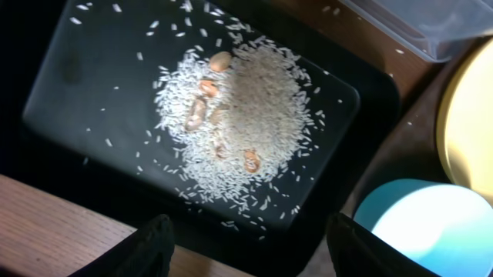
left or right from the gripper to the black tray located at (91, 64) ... left
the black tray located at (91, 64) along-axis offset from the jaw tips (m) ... 0.131
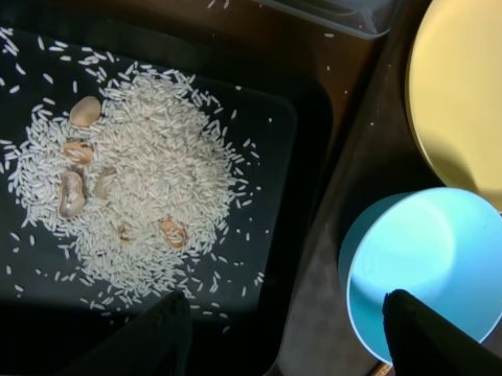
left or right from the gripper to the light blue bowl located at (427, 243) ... right
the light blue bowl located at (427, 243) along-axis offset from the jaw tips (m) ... 0.142
